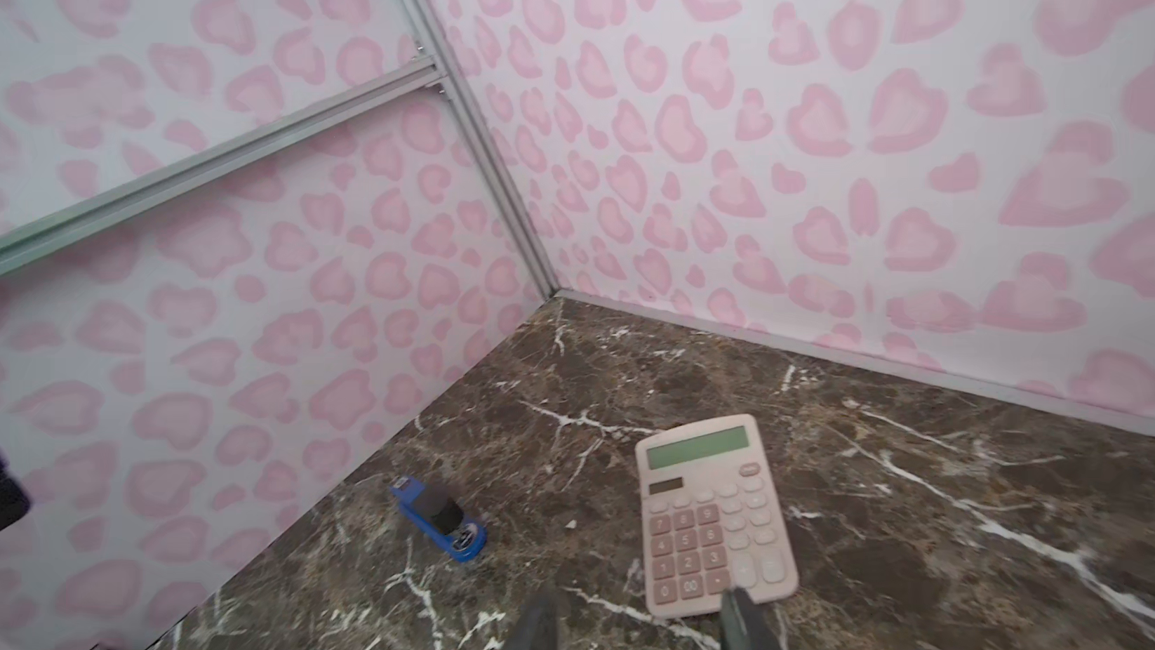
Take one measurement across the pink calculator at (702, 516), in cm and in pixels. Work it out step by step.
Real span ≈ 11.6 cm
Endpoints: (645, 528), (778, 502)
Apparent span = √((778 - 645)² + (528 - 502)²) = 136 px
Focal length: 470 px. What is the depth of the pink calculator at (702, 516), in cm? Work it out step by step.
Distance from the camera = focal length × real span / apparent span = 470 × 11.6 / 136 = 40.1 cm
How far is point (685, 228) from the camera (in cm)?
61.4
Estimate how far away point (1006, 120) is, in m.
0.341
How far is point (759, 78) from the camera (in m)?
0.443
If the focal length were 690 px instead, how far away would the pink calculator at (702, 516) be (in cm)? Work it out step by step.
Distance from the camera = focal length × real span / apparent span = 690 × 11.6 / 136 = 58.9 cm
